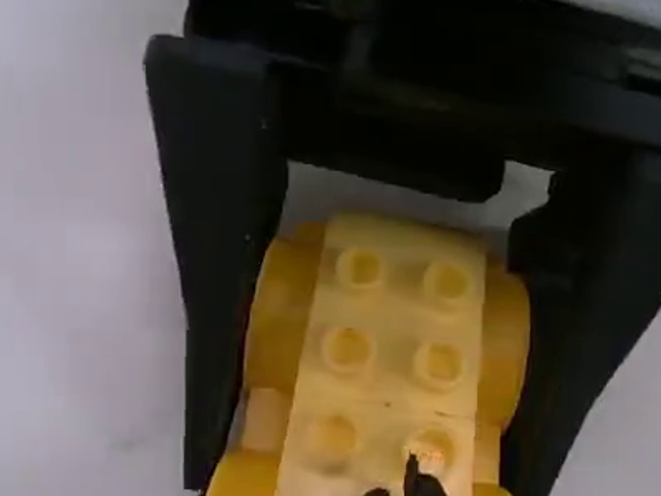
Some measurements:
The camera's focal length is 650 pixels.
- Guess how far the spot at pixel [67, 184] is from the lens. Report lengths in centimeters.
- About 17.6 centimeters
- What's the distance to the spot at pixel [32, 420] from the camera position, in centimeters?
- About 14.3 centimeters
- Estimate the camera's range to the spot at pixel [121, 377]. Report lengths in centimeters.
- About 14.9 centimeters
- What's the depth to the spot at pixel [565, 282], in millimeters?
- About 118 millimeters
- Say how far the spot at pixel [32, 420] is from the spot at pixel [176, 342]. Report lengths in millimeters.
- About 34 millimeters
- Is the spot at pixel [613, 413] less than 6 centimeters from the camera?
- No
